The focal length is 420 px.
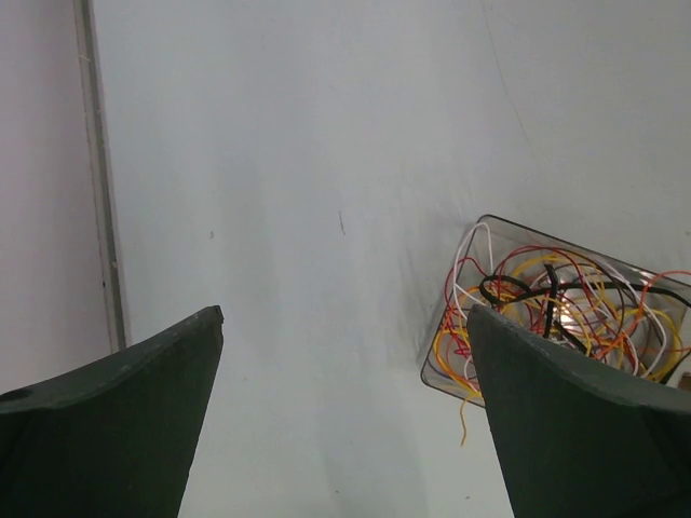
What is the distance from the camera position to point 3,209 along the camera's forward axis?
1.223 feet

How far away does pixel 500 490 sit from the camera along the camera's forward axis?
410 mm

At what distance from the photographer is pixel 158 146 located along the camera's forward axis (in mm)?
458

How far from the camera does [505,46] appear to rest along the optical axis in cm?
43.0

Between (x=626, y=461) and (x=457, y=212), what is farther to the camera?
(x=457, y=212)

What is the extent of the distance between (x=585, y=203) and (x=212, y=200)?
1.255 feet

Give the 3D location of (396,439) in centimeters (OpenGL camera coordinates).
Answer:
(4.8, -17.8, -42.1)

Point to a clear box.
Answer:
(507, 230)

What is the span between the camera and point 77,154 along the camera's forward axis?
47.2 centimetres

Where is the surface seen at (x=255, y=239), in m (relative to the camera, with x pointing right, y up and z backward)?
(-0.099, 0.024, -0.443)

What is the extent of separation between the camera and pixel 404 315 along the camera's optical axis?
1.396ft

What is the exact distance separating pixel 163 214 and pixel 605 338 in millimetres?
467

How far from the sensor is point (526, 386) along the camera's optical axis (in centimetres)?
10.0

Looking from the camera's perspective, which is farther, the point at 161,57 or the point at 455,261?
the point at 161,57

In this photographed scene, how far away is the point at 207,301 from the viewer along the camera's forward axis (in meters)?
0.44

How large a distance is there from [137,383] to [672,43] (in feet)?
1.79

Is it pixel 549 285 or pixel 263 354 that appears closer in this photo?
pixel 549 285

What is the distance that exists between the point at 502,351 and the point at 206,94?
444mm
